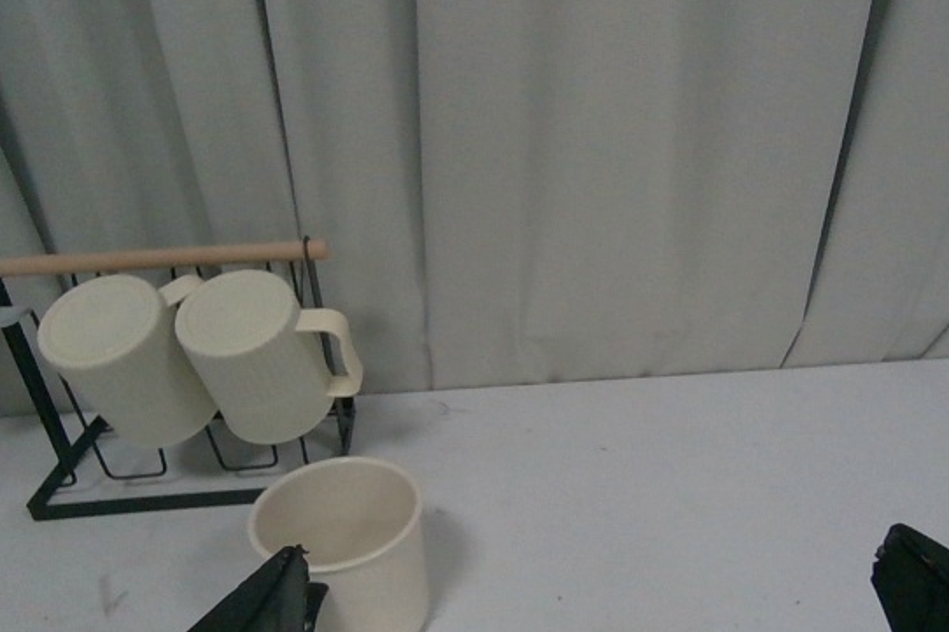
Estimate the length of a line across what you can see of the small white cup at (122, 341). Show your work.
Actual span ~ 11.4 cm
Edge pixels: (115, 275), (134, 442)
Span in pixels = sqrt((134 - 115)**2 + (442 - 275)**2) = 168 px
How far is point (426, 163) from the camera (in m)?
0.510
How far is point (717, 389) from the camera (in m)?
0.643
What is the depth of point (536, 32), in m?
0.467
